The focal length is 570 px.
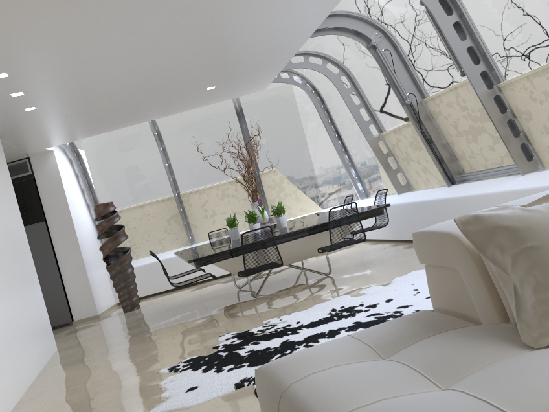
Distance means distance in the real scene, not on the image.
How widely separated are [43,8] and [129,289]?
6.01 metres

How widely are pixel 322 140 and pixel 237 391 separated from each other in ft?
24.5

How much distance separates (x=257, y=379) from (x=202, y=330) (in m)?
3.79

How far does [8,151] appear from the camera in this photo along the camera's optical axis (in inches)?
345

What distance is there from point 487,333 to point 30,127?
695 centimetres

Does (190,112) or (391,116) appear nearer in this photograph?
(391,116)

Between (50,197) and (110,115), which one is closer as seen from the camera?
(110,115)

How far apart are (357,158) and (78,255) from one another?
519 cm

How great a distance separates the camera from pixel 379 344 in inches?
93.2

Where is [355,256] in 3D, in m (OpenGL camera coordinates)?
(1.25, -0.77, -8.79)

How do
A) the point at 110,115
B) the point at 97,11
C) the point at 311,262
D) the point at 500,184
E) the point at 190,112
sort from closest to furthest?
the point at 97,11 → the point at 500,184 → the point at 110,115 → the point at 311,262 → the point at 190,112

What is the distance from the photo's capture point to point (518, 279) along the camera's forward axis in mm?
1994

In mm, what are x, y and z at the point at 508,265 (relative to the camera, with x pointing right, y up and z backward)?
(841, -213, -2049)

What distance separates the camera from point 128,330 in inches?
297

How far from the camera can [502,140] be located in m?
6.51

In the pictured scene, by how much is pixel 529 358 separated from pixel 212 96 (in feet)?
24.4

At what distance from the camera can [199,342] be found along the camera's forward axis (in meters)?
5.64

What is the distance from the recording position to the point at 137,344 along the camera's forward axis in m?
6.38

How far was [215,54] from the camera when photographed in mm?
6424

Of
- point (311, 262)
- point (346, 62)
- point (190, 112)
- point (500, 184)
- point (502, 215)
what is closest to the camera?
point (502, 215)

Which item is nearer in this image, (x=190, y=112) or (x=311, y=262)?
(x=311, y=262)

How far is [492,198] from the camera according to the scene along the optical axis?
630 centimetres

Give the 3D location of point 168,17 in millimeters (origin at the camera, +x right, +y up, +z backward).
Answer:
(-904, 1613, -4918)
